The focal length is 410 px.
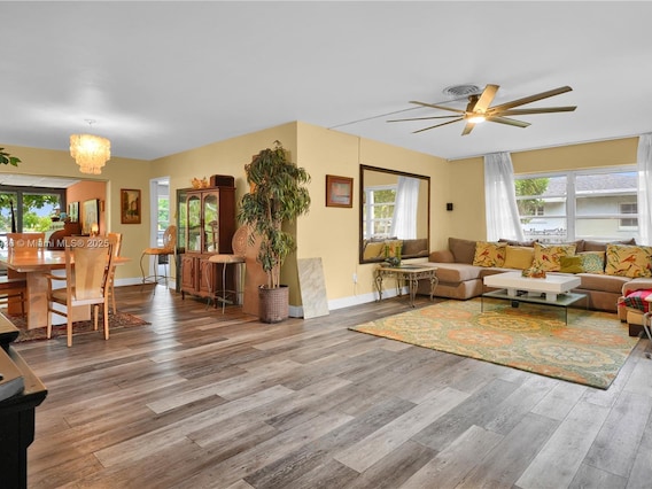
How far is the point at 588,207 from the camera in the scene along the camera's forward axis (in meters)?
6.59

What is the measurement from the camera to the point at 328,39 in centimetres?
297

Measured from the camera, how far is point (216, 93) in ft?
13.5

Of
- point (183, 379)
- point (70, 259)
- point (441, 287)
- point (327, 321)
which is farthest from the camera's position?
point (441, 287)

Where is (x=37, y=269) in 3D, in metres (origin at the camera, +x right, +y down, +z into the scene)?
(-2.82, 0.24, 4.03)

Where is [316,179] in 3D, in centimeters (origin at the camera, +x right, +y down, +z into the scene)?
(-13, -84, 536)

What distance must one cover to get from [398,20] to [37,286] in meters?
4.54

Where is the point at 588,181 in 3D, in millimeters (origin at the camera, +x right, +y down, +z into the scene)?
(4214, -1004, 6561)

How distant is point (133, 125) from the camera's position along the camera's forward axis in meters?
5.39

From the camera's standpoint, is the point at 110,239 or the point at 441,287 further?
the point at 441,287

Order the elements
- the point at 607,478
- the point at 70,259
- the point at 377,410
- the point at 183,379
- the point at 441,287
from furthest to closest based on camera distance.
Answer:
1. the point at 441,287
2. the point at 70,259
3. the point at 183,379
4. the point at 377,410
5. the point at 607,478

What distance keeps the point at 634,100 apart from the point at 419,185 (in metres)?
3.39

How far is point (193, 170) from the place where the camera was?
6961mm

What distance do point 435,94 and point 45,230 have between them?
12.0 m

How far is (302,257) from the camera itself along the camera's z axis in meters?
5.22

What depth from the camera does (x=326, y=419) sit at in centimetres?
242

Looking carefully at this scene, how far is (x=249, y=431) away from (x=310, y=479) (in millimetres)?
557

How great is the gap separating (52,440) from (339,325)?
9.89 feet

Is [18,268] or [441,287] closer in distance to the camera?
[18,268]

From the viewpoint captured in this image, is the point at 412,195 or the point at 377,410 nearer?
the point at 377,410

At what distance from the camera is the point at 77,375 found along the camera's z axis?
10.2 feet

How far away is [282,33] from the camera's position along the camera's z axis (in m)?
2.89

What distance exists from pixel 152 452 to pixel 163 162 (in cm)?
665
